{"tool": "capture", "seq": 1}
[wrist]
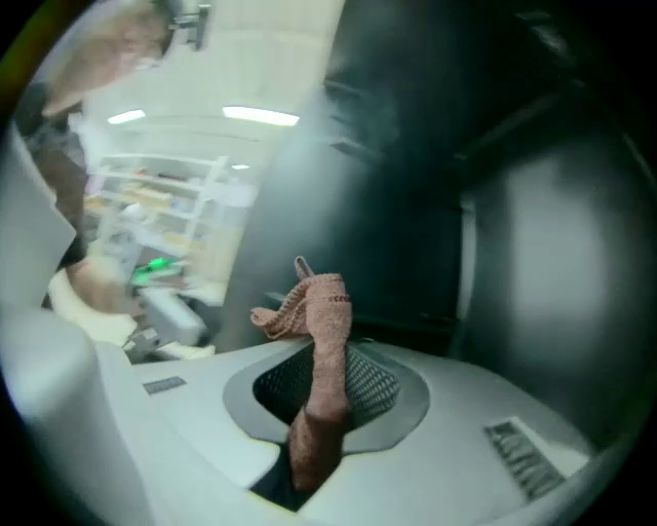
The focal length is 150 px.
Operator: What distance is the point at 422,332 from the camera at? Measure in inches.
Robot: 6.8 inches
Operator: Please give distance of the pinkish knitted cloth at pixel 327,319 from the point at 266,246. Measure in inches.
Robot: 4.0 inches
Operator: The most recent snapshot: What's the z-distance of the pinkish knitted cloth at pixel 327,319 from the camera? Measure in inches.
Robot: 3.9 inches
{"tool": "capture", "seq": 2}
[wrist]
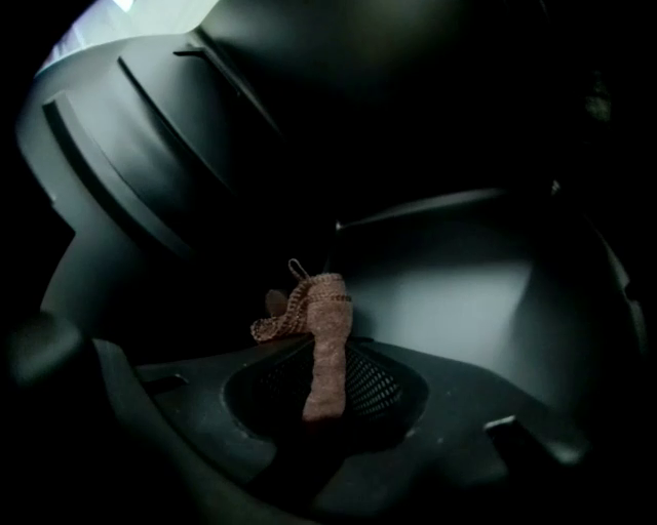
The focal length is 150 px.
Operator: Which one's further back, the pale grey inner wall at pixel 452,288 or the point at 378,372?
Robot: The pale grey inner wall at pixel 452,288
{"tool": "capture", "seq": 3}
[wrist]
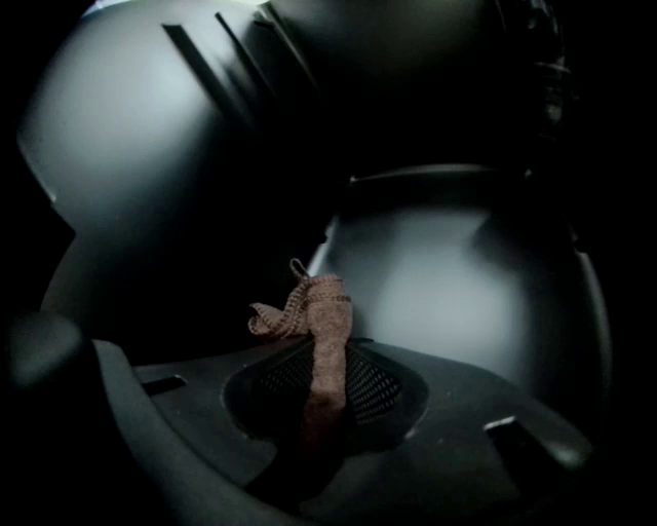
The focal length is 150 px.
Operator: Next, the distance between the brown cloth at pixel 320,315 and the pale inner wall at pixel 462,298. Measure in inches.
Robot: 4.2 inches
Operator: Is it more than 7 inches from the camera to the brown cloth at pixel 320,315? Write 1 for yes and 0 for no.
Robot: 0
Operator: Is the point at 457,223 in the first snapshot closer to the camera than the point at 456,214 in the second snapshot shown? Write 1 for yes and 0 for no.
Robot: 0
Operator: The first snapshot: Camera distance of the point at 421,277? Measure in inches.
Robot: 7.4 inches
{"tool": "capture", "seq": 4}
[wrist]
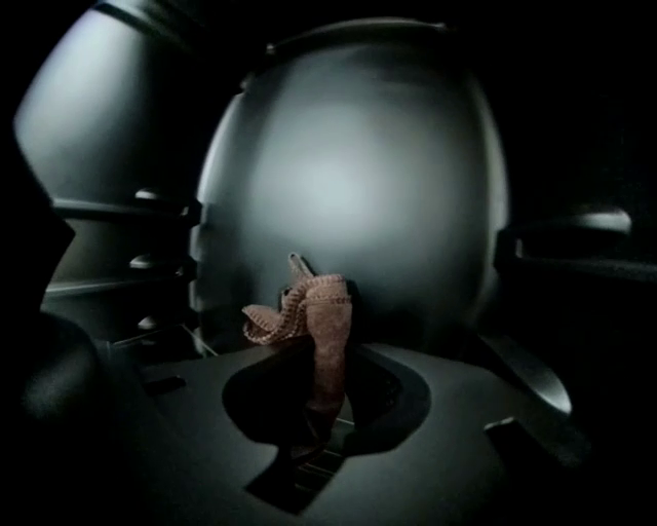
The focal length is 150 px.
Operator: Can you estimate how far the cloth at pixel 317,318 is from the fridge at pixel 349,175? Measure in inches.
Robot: 4.2 inches
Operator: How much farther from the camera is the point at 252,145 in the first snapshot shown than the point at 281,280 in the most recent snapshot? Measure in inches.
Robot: 88.0 inches
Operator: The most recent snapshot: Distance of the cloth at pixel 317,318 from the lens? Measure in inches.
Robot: 3.7 inches
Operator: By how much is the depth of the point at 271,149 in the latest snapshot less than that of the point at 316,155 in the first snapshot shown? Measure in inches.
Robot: 1.6 inches
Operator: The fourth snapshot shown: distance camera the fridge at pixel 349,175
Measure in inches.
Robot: 4.4 inches
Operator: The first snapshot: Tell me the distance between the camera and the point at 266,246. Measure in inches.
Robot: 6.2 inches
